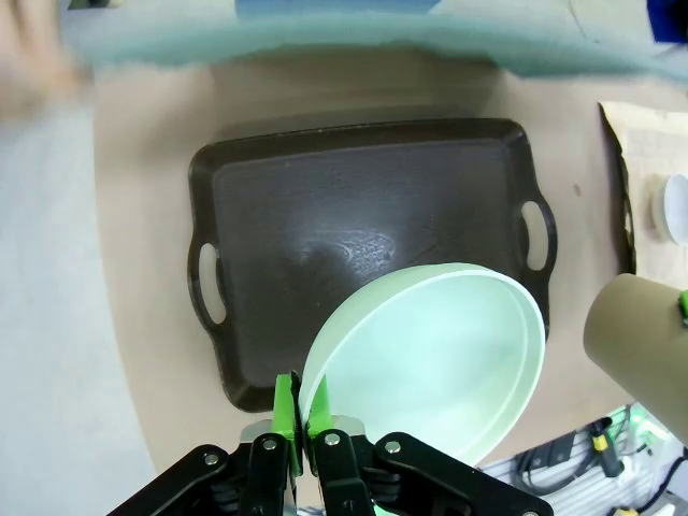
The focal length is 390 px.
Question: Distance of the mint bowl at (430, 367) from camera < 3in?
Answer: No

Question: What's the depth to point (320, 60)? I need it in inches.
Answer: Depth: 16.1in.

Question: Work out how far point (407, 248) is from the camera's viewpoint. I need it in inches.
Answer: 16.9in.

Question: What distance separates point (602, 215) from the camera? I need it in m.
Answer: Depth: 0.465m.

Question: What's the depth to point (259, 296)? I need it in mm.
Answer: It's about 414mm away.

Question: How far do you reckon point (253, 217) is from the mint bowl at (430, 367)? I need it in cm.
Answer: About 29.2cm apart.

